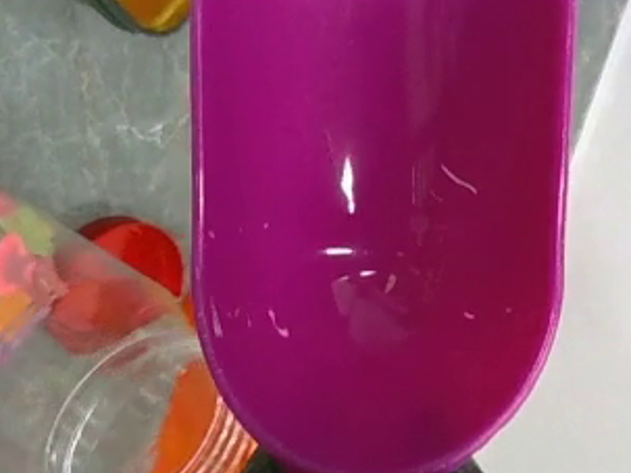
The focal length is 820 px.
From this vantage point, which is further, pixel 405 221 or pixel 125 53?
pixel 125 53

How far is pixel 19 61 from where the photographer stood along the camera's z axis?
29.6cm

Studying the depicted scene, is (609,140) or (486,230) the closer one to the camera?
(486,230)

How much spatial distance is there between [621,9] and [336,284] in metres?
0.58

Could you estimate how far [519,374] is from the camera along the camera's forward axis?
122mm

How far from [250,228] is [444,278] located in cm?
3.2

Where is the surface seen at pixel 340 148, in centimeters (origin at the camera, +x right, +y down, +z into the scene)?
(0.4, -1.4, 13.4)

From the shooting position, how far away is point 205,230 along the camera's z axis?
13.2 centimetres

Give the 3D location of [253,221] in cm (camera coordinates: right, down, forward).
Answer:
(-1.0, -0.2, 13.3)

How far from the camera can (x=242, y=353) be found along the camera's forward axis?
0.418 feet

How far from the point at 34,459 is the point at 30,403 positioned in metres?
0.01

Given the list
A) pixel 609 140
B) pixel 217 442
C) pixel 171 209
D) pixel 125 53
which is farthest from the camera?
pixel 609 140

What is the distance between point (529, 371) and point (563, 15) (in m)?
0.05

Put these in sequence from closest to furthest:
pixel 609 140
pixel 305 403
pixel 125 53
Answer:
pixel 305 403, pixel 125 53, pixel 609 140

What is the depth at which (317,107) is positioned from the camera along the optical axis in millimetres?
134

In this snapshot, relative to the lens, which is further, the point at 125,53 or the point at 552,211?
the point at 125,53

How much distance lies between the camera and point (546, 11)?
0.412 ft

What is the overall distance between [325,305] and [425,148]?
0.099 feet

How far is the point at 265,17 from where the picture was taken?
5.15 inches

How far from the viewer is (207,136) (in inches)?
5.16

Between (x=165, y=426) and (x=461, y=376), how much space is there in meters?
0.13

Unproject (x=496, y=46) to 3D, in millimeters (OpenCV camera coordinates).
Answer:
(28, -29, 130)

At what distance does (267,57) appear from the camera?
132mm
